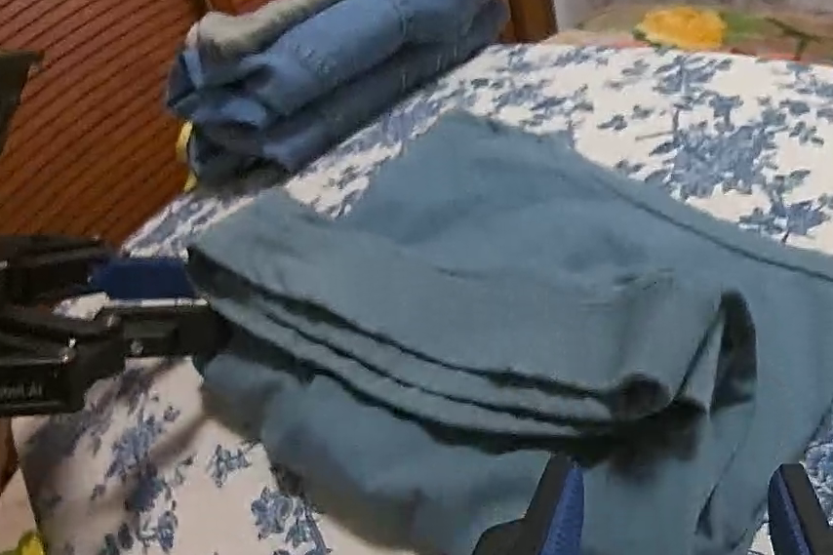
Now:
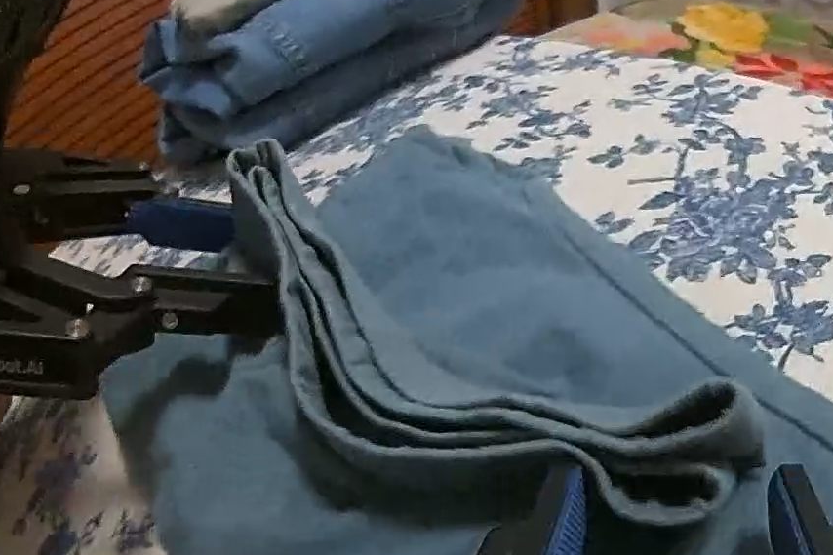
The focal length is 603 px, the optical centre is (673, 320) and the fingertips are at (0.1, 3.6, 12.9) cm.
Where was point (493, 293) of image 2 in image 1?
[544, 219]
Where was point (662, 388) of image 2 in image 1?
[690, 267]
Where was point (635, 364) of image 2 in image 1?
[666, 254]
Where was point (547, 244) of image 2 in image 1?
[579, 185]
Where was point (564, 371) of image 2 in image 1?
[614, 263]
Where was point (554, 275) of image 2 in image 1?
[588, 205]
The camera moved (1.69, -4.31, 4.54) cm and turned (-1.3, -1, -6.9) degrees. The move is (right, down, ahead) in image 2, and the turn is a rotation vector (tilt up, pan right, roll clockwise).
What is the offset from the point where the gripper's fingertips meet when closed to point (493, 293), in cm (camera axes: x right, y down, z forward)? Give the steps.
Same point in image 1: (544, 219)
Lens distortion: small
With the camera's turn undone = (544, 219) rotated by (1.3, 1, 6.9) degrees = (568, 191)
Shift in y = 191 - 293 = -102 px
Pixels from centre = 191 - 320 = -129 px
Depth = (focal length · move down - pixels from centre · move ahead) / shift = (603 · (-4.31) - (-129) · 4.54) / (-102) = (-2598.93 - (-585.66)) / (-102) = -2013.27 / (-102) = 19.7 cm
Right of the camera ≈ -6.1 cm
Down from the camera ≈ -0.9 cm
Offset = (right, down, depth) - fingertips = (-6.1, -0.9, 19.7) - (0.1, 3.6, 12.9) = (-6.2, -4.5, 6.8) cm
Between the fingers? no
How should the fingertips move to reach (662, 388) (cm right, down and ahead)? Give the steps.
Same point in image 1: (690, 267)
Lens distortion: small
With the camera's turn undone = (690, 267) rotated by (1.3, 1, 6.9) degrees = (708, 256)
Shift in y = 256 - 388 = -132 px
Pixels from centre = 256 - 320 = -64 px
Depth = (focal length · move down - pixels from centre · move ahead) / shift = (603 · (-4.31) - (-64) · 4.54) / (-132) = (-2598.93 - (-290.56)) / (-132) = -2308.37 / (-132) = 17.5 cm
Right of the camera = (x - centre x) · depth / focal length = (662 - 673) · 17.5 / 603 = -0.3 cm
Down from the camera = (y - centre y) · depth / focal length = (388 - 320) · 17.5 / 603 = 2.0 cm
Offset = (right, down, depth) - fingertips = (-0.3, 2.0, 17.5) - (0.1, 3.6, 12.9) = (-0.4, -1.6, 4.6) cm
Between the fingers? no
